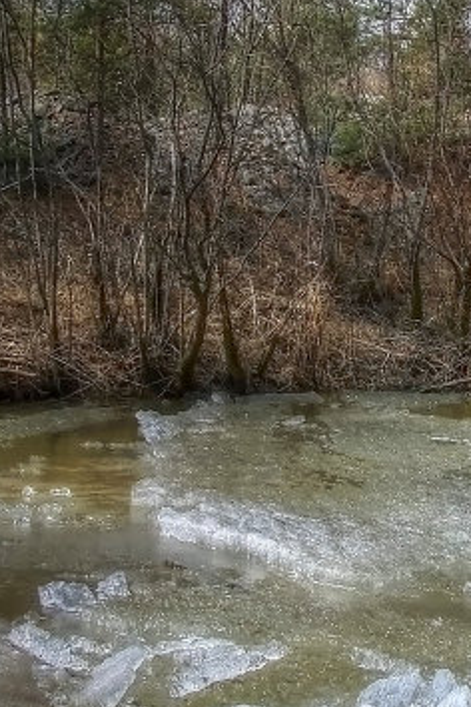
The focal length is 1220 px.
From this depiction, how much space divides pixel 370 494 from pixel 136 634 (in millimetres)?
3124

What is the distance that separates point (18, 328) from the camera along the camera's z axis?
13.1 metres

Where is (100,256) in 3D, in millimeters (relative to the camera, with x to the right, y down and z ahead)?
(-1445, -1041, 13303)

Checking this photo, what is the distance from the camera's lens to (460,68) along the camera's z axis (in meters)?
17.8

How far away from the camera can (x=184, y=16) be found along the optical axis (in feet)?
40.1

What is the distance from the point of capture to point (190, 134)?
1332 centimetres

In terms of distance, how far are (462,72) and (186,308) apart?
271 inches

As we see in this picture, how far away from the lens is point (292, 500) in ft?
27.0

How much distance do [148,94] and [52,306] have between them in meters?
2.76

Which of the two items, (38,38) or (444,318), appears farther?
(38,38)

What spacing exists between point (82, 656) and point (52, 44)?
15.3 m

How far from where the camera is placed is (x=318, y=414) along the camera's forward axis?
12112mm

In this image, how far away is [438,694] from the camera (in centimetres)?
481

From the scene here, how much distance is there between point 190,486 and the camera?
28.2 feet

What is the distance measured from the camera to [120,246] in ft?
43.9

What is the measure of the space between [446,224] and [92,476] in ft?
31.6

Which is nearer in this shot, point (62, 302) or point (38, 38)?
point (62, 302)

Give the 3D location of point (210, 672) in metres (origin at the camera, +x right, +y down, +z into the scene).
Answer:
(-0.11, 1.35, 5.19)

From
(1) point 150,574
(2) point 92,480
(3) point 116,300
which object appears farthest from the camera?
(3) point 116,300

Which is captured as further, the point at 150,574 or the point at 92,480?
the point at 92,480

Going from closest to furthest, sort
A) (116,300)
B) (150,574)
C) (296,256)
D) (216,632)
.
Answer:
(216,632)
(150,574)
(116,300)
(296,256)

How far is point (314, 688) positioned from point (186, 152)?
9.00 meters

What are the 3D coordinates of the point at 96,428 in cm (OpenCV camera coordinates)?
(-126, 68, 1121)
